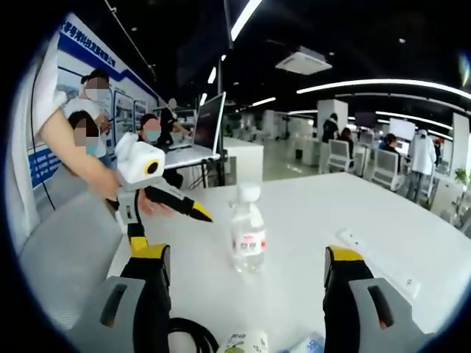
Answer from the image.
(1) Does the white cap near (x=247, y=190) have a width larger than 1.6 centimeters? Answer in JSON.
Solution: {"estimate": true}
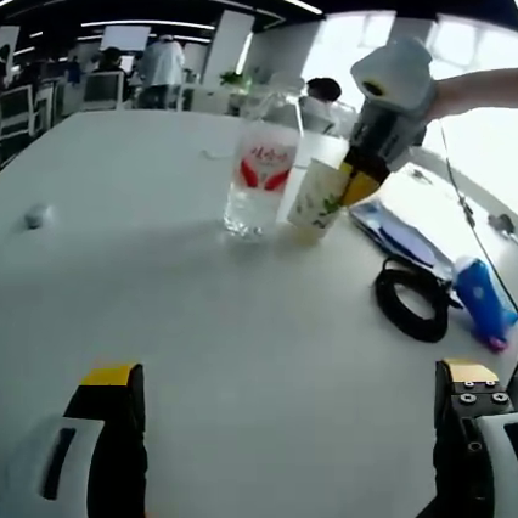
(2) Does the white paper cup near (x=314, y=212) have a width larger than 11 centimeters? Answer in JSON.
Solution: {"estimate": false}
